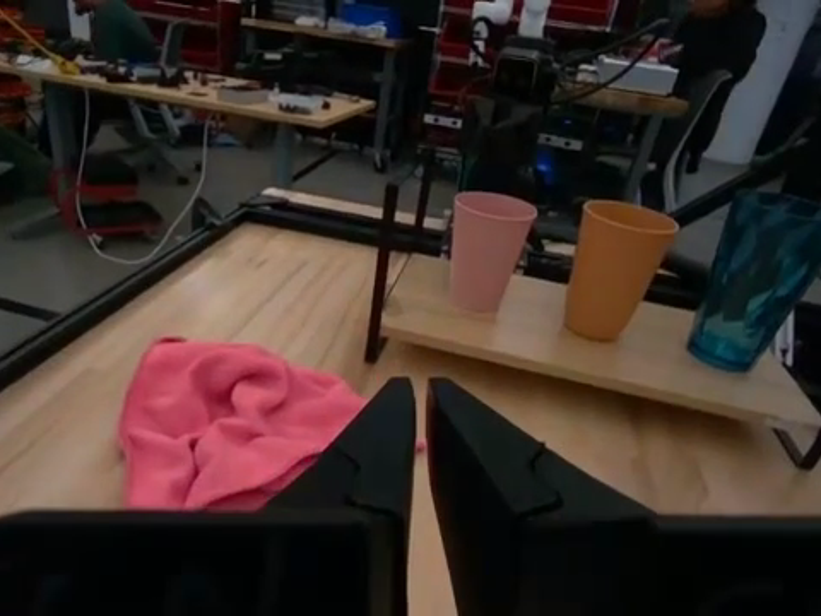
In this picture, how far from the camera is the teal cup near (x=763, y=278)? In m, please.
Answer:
0.494 meters
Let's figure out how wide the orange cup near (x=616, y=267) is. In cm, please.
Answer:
7.2 centimeters
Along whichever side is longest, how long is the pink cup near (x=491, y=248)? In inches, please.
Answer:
5.0 inches
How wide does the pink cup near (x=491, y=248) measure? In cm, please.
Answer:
6.9 centimeters
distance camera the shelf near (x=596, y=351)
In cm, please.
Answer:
53.7 centimeters
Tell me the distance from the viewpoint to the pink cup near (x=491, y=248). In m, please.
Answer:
0.536 meters
